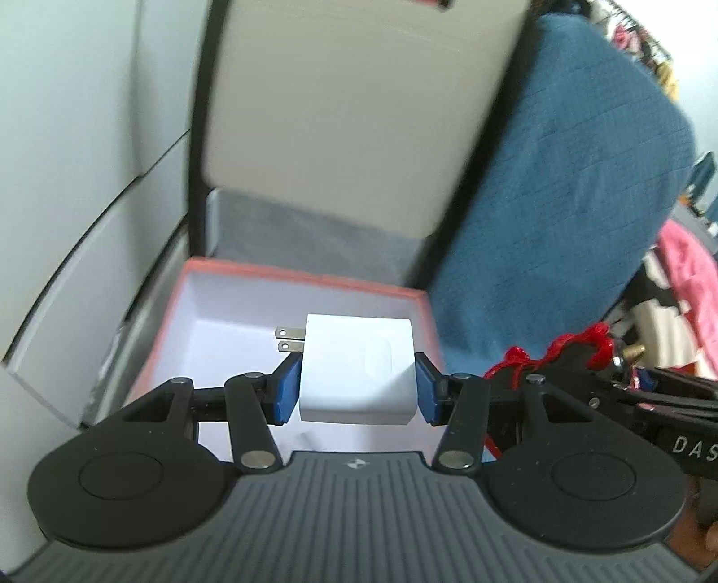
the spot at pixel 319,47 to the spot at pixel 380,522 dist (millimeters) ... 374
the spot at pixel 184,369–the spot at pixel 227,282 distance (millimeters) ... 132
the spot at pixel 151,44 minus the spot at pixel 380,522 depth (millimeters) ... 270
